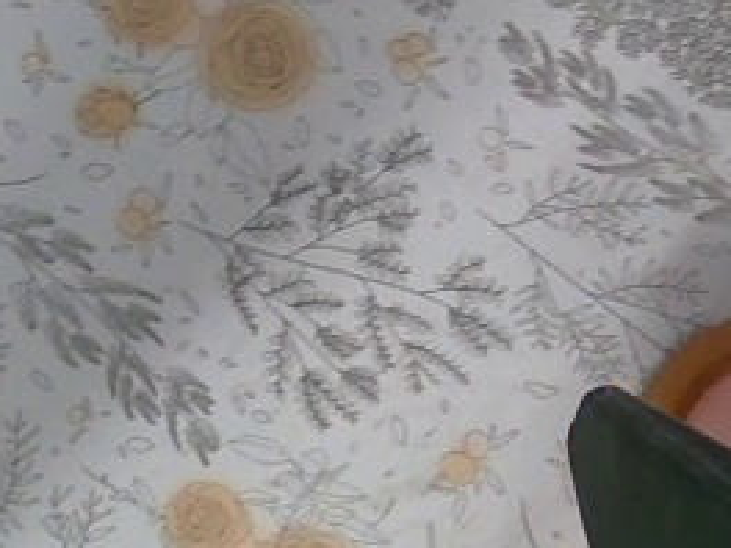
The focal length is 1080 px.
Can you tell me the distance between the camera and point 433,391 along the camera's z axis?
0.369 meters

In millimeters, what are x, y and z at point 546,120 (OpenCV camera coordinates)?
(61, -53, 377)

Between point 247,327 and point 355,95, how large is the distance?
0.087 m

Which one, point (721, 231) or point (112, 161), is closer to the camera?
point (112, 161)

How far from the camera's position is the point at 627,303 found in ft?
1.242

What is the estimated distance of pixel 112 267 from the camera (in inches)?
14.04

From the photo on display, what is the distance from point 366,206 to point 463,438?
0.086 meters

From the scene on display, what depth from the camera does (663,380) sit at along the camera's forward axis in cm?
37.8

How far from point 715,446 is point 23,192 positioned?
280mm

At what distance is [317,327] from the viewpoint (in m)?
0.365

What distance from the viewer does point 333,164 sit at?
1.204 feet

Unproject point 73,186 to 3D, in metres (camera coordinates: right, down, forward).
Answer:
(-0.098, -0.029, 0.355)

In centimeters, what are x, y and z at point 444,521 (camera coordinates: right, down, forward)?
(2.6, 8.4, 36.9)

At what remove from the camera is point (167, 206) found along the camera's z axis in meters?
0.359

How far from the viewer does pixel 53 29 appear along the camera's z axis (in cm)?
35.6

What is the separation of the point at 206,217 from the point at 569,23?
142 millimetres

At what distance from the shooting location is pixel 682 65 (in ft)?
1.258

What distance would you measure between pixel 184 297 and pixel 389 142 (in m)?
0.087

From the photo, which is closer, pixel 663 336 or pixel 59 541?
pixel 59 541

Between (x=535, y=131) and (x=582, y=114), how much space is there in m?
0.018
